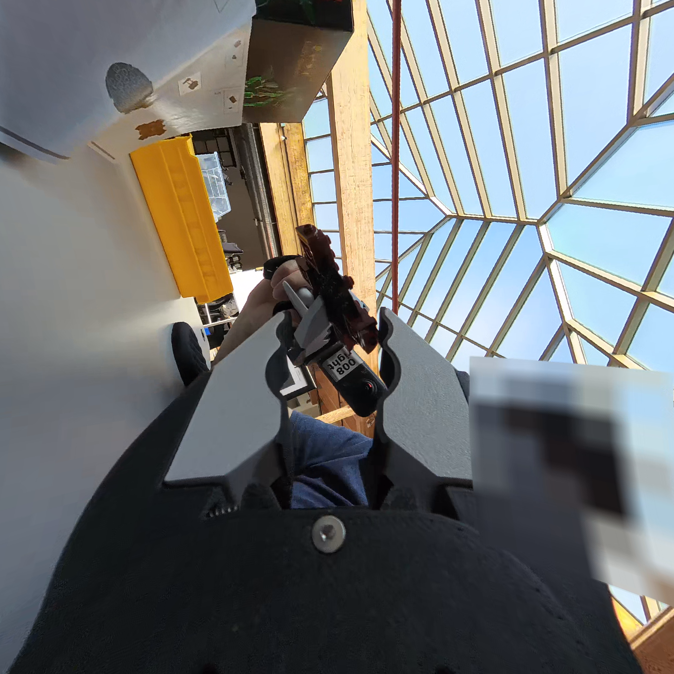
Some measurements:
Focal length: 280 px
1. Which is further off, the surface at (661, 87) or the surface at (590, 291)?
The surface at (590, 291)
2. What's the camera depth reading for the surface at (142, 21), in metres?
0.16 meters
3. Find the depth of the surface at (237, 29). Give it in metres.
0.23 meters
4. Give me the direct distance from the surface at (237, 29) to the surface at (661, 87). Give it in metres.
4.81 meters
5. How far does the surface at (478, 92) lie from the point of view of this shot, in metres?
4.41 meters
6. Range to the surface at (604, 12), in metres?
2.89 meters
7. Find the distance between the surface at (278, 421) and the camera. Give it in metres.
0.08 meters
